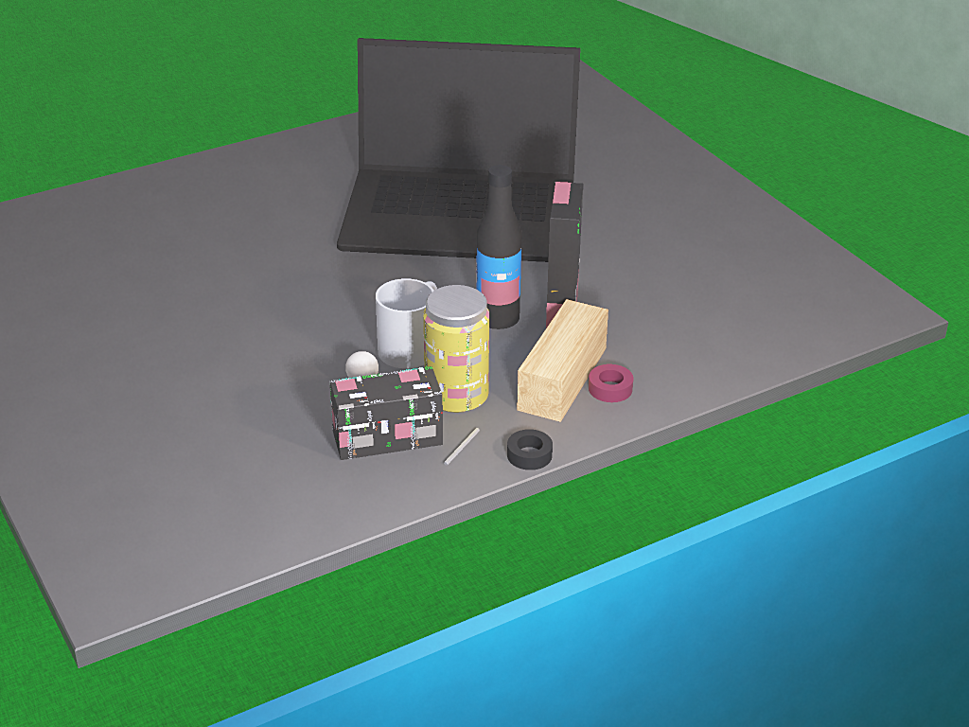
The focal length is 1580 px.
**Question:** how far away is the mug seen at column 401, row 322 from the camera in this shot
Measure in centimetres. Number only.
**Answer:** 204

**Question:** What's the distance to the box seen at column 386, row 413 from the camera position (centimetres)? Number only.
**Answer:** 191

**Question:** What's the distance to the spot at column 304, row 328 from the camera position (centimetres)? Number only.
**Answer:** 215

